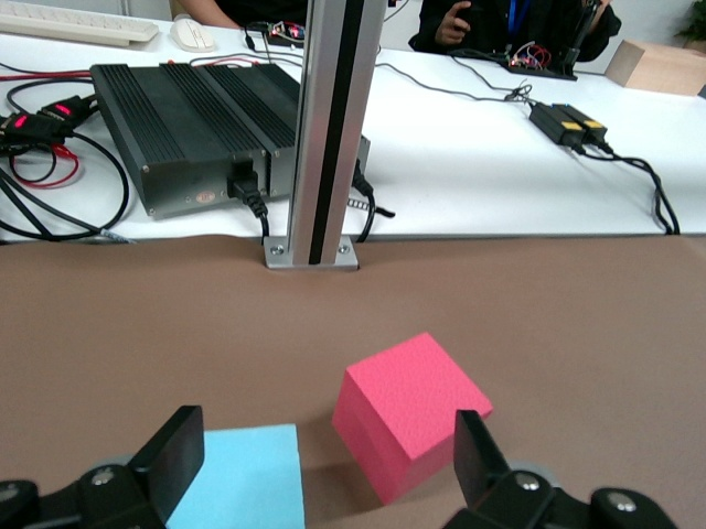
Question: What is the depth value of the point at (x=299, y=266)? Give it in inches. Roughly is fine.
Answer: 14 in.

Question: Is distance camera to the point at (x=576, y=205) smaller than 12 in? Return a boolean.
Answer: False

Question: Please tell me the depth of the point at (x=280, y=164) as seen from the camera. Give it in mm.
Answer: 433 mm.

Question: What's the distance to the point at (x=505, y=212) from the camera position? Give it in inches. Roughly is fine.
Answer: 21 in.

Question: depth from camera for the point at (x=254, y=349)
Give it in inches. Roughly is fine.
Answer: 12 in.

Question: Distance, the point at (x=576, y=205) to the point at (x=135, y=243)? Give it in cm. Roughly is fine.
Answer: 54 cm.

